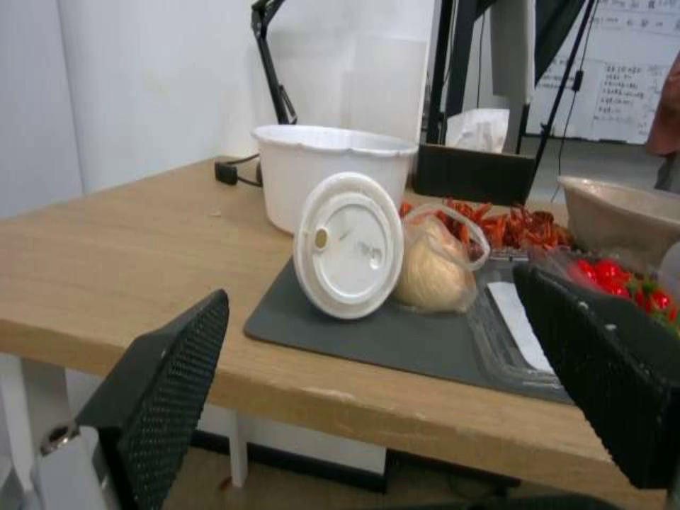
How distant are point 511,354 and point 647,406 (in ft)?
0.700

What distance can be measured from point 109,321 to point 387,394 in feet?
0.700

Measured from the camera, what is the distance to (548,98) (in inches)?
92.83

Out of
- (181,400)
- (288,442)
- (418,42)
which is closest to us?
(181,400)

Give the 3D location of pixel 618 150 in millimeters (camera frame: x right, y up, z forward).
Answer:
(2112, 624, 2610)

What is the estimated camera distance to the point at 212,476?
3.523 feet

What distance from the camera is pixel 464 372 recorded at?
0.247m

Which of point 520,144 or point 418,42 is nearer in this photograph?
point 418,42

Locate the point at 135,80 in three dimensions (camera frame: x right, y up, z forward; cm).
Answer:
(-53.0, 34.9, 88.8)

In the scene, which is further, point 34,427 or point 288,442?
point 288,442

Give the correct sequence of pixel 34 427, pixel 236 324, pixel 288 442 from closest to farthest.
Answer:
pixel 236 324
pixel 34 427
pixel 288 442

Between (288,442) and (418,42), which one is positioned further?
(288,442)

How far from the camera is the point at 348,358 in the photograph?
0.818 ft

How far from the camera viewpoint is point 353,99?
0.798 metres

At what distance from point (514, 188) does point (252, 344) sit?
0.637 m

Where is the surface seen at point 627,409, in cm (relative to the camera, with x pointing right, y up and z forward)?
(6.2, -2.4, 7.5)

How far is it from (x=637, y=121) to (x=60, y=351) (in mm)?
3113

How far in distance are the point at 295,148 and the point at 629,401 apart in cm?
35.5

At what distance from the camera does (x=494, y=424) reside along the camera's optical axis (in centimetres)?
21.1

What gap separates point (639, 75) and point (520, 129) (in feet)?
2.482

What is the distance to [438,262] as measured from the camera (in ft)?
0.992

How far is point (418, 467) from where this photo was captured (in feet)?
3.845

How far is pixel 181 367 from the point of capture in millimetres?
85
